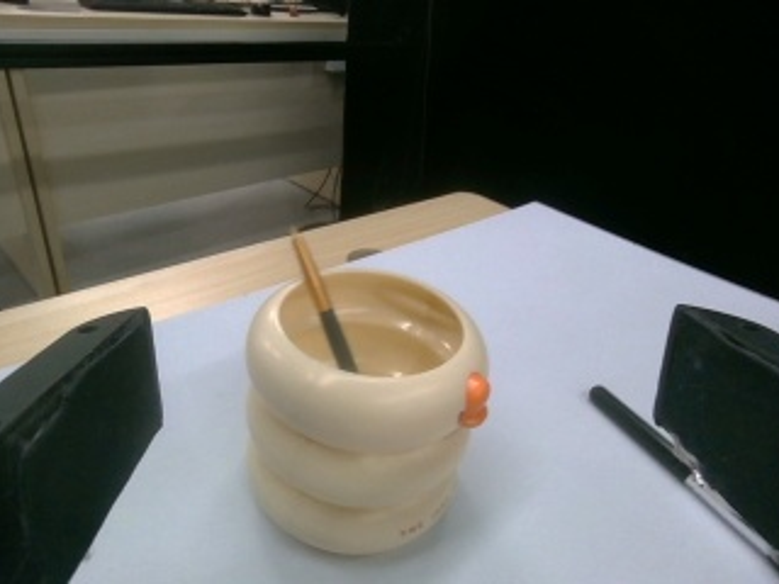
> Ignore everything else; how wide is the cream ringed holder near (368, 410)? Measure in mm. A rough figure will do. Number only.
96
> closest to cam between the black makeup brush near (675, 468) and the brown-handled brush near (322, 298)?
brown-handled brush
> camera to the cream ringed holder near (368, 410) distance pls
Measure in mm. A rough figure will do. Number only.
185
